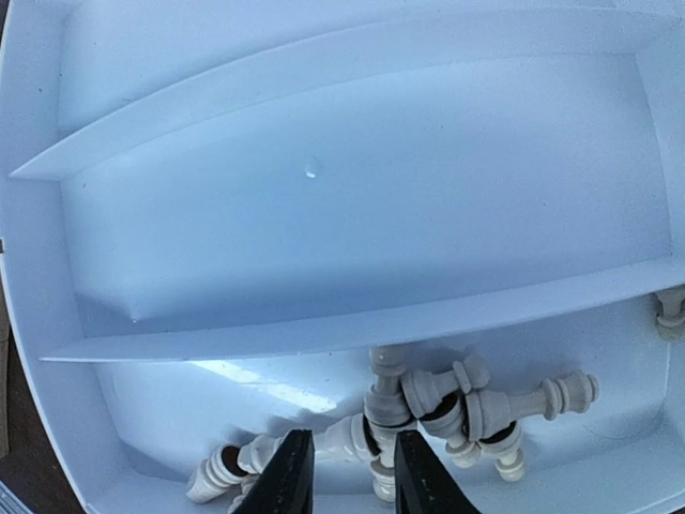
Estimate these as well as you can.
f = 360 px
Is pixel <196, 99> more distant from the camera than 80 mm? Yep
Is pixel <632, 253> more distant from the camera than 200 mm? Nope
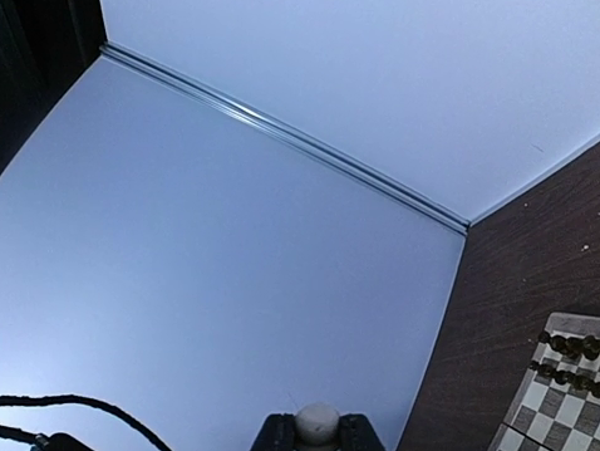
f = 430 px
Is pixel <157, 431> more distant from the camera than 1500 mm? Nope
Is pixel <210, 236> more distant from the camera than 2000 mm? Nope
